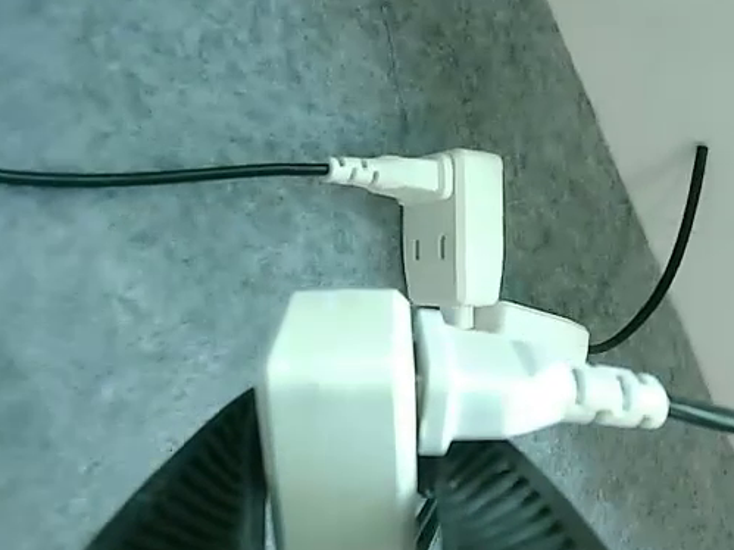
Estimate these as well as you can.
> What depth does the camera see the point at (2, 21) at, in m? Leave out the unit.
0.159
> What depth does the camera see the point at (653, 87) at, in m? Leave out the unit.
0.278
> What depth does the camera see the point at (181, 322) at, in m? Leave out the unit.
0.185
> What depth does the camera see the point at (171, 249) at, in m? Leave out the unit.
0.183
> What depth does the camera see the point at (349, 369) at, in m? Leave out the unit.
0.084
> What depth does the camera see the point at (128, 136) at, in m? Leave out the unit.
0.177
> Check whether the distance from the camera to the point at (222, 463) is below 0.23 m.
yes
